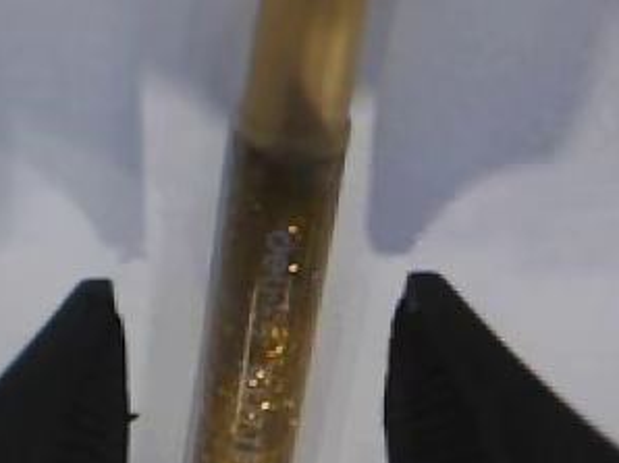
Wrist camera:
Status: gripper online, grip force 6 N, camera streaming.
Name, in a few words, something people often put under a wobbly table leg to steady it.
a folded piece of paper
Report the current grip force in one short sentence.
The grip force is 6 N.
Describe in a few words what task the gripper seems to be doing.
picking up a slim glittery tube
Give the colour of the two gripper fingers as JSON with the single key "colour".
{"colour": "black"}
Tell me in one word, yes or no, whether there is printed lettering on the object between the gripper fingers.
Yes
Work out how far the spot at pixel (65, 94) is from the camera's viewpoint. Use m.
0.129 m.
